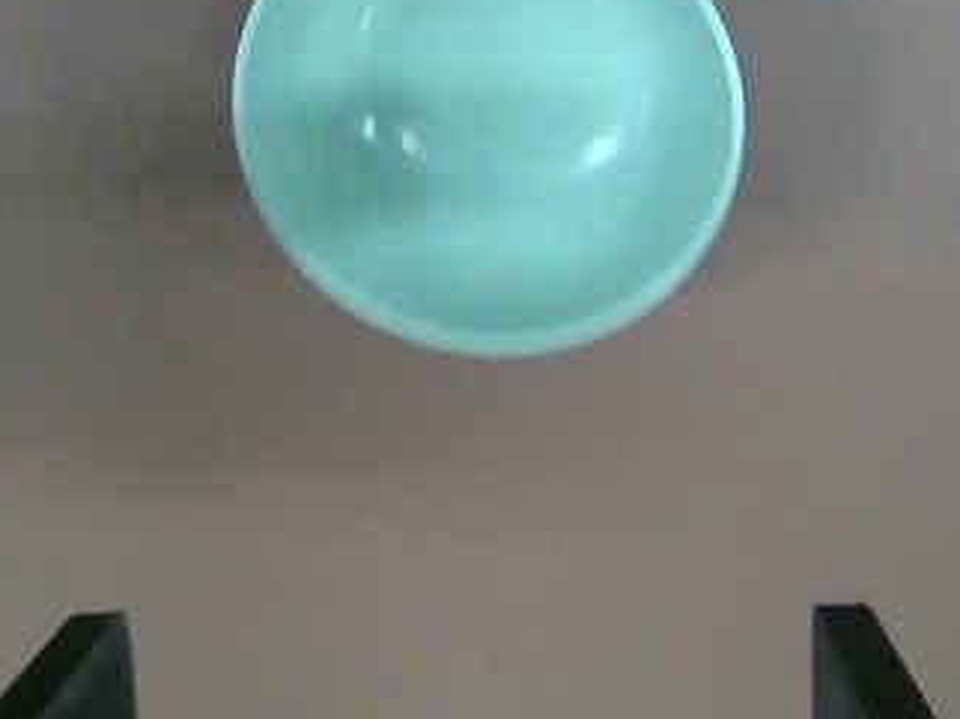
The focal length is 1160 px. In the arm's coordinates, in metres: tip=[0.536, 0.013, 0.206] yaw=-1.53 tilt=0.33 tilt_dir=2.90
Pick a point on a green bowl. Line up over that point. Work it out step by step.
Green bowl: pixel (490, 99)
Spot straight below the gripper: (571, 119)
Gap right in the picture ≈ -0.024 m
Gap up in the picture ≈ 0.005 m
Picture right, in the arm's axes = (cos(yaw), sin(yaw)) = (cos(-1.53), sin(-1.53)) = (0.041, -0.999)
Picture up, in the arm's axes = (-sin(yaw), cos(yaw)) = (0.999, 0.041)
Move = gap right × picture right + gap up × picture up = -0.024 × (0.041, -0.999) + 0.005 × (0.999, 0.041) = (0.004, 0.024) m
Goal = tip + move = (0.536, 0.013) + (0.004, 0.024) = (0.540, 0.037) m
Length of the move = √(0.004² + 0.024²) = 0.024 m
Lined up already (within 0.02 m)? 0.024 ≥ 0.02, so no
